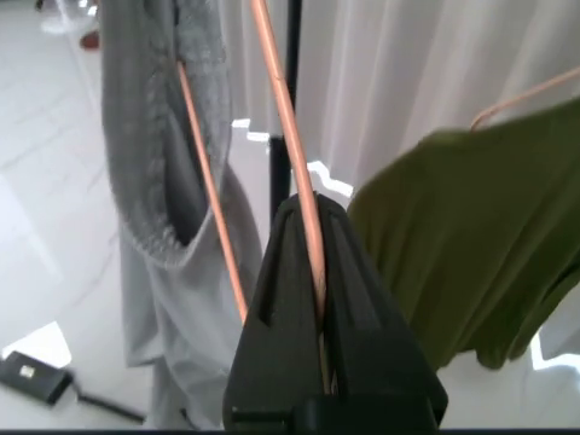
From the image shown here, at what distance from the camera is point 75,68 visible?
252.2 centimetres

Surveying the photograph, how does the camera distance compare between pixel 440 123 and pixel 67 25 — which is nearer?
pixel 440 123

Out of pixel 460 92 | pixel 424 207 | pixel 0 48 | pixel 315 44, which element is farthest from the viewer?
pixel 0 48

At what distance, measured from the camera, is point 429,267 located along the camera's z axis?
47.8cm

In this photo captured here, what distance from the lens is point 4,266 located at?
1391 mm

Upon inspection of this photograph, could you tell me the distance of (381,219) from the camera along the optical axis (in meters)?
0.428

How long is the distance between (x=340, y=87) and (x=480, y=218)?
3.692 feet

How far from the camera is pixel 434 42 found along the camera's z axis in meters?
1.143

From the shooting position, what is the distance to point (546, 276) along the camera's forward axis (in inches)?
21.47

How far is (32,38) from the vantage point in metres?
2.846

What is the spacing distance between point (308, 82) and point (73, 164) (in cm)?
118.3

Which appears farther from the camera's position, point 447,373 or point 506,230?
point 447,373

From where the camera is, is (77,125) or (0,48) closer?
(77,125)

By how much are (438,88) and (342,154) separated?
495 millimetres

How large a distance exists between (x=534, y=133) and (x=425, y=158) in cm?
10.9

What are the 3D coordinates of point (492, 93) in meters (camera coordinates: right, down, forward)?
(0.542, -0.333, 1.064)

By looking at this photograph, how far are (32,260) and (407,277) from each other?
1461mm

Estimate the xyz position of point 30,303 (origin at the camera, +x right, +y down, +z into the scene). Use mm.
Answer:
(-889, 296, 1291)

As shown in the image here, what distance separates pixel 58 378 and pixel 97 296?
1.044 ft

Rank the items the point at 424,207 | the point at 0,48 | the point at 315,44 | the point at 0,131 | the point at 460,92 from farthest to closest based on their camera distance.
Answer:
1. the point at 0,48
2. the point at 0,131
3. the point at 315,44
4. the point at 460,92
5. the point at 424,207

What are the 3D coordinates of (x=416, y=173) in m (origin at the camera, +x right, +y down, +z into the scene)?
(0.128, -0.045, 0.403)

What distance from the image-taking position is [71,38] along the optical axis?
9.405 feet

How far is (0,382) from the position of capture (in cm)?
106.4
